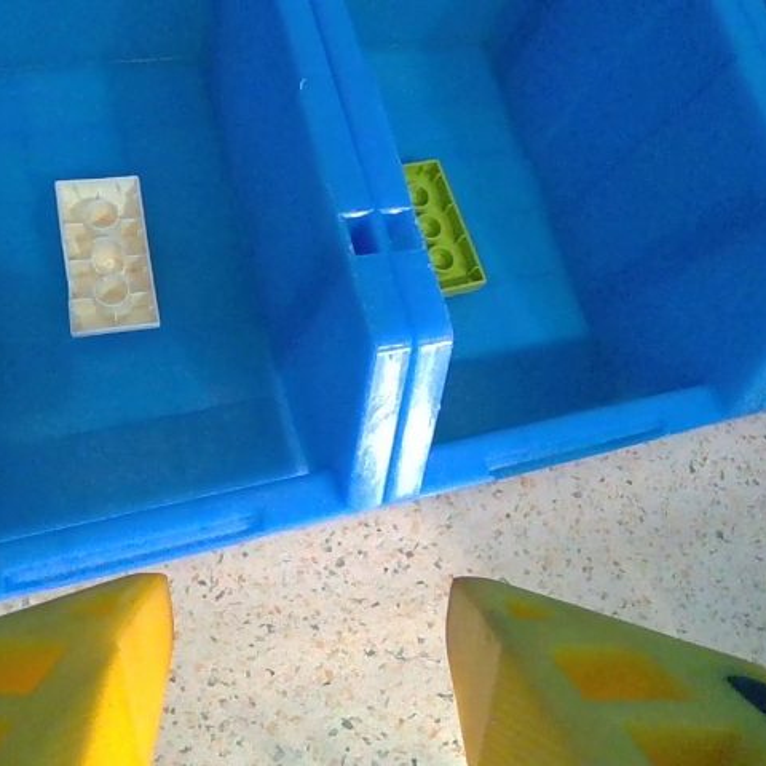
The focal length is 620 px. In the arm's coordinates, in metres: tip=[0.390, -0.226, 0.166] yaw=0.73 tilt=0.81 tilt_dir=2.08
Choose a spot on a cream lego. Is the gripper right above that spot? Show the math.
Cream lego: at (109, 256)
Going straight down, the gripper lands at: (222, 594)
Gap right in the picture ~ -0.051 m
Gap up in the picture ~ 0.122 m
Picture right, in the arm's axes = (cos(yaw), sin(yaw)) = (cos(0.73), sin(0.73)) = (0.745, 0.667)
Picture up, in the arm's axes = (-sin(yaw), cos(yaw)) = (-0.667, 0.745)
Move = gap right * picture right + gap up * picture up = -0.051 * (0.745, 0.667) + 0.122 * (-0.667, 0.745) = (-0.119, 0.057) m
Goal = tip + move = (0.390, -0.226) + (-0.119, 0.057) = (0.271, -0.169) m
Distance to move = sqrt((-0.119)**2 + 0.057**2) = 0.132 m
Lined up (within 0.02 m)? 0.132 >= 0.02, so no
